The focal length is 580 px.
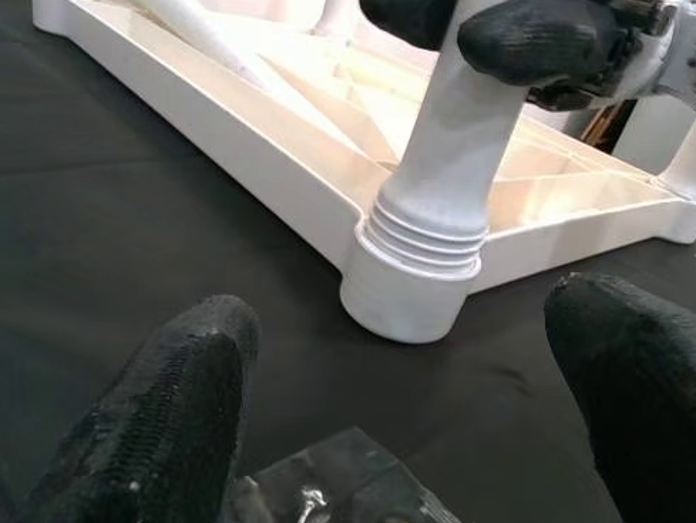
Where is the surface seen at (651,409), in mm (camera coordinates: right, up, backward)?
(37, -18, -71)

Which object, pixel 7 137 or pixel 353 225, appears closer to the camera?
pixel 353 225

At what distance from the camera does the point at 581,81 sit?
236 millimetres

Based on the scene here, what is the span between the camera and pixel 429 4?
8.66 inches

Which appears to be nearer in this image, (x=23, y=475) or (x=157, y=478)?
(x=157, y=478)

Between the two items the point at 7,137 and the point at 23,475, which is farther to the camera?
the point at 7,137

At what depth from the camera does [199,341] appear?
3.14 inches

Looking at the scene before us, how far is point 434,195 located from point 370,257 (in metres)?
0.036

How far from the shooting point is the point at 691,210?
0.489m

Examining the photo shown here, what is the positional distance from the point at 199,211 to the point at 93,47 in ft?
0.829

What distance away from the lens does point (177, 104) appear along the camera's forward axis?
0.394m

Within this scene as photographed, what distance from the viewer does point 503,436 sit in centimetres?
23.3

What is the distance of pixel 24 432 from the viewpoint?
183 mm

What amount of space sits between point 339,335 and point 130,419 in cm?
20.1

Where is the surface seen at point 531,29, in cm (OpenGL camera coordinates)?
(6.0, 7.6, -18.7)

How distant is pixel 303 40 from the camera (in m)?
0.652

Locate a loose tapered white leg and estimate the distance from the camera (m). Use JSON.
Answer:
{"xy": [185, 13], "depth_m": 0.487}

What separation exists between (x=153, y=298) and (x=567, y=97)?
0.198m
